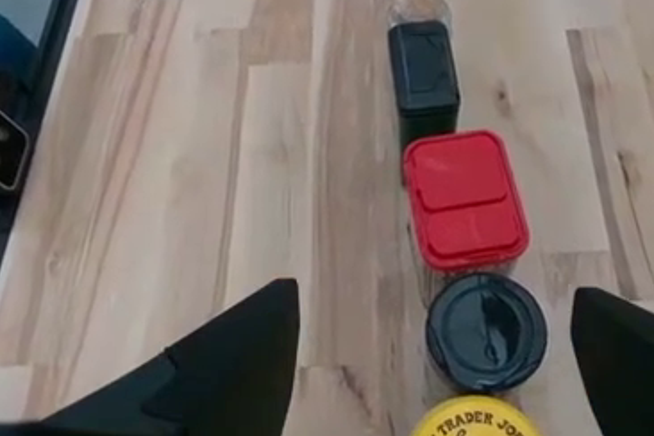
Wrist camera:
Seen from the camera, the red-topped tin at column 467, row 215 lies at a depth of 25.7 cm.
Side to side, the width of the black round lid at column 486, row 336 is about 4.3 cm.
